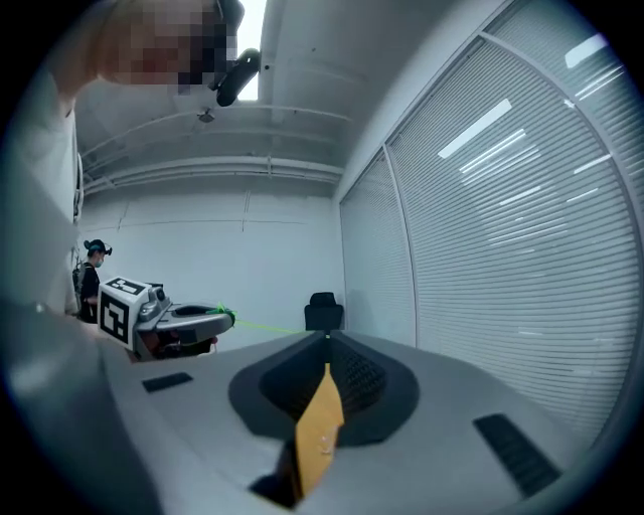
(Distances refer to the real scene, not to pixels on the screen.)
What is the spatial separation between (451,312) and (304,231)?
1.867m

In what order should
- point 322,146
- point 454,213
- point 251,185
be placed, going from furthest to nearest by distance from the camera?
point 322,146
point 251,185
point 454,213

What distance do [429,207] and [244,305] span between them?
6.976ft

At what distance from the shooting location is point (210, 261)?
1.752 metres

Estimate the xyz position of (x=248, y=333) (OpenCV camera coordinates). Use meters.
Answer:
(-0.985, 1.012, 1.696)

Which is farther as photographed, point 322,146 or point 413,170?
point 322,146

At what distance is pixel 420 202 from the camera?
0.821m

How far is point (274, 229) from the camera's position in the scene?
79.50 inches

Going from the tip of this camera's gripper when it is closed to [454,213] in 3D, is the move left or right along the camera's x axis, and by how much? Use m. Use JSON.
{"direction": "right", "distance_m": 0.650}

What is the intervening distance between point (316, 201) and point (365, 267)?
134.5 centimetres

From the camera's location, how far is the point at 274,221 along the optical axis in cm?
204.0

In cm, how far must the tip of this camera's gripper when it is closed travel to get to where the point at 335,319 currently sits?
179.5

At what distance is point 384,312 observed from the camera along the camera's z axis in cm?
113.5

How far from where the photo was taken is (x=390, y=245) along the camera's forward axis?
3.608ft

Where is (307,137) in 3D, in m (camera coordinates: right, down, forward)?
(-0.249, -1.654, 1.827)

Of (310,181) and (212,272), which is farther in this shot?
(310,181)

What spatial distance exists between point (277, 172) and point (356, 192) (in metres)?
1.058

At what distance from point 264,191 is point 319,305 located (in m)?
1.807

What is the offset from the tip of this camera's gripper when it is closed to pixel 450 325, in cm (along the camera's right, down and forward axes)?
(64.6, 31.0, 49.9)

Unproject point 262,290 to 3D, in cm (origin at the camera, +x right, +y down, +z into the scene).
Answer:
(-80.9, 46.0, 184.4)

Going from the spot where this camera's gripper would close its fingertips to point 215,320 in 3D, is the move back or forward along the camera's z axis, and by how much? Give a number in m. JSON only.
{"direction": "forward", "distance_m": 0.064}

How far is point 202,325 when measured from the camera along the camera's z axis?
6.19 inches

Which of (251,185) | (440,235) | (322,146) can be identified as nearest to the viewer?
(440,235)

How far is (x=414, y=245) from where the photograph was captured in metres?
0.884

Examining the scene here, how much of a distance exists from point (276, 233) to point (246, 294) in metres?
0.893

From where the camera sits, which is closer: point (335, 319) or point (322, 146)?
point (335, 319)

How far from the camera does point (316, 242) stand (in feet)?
6.957
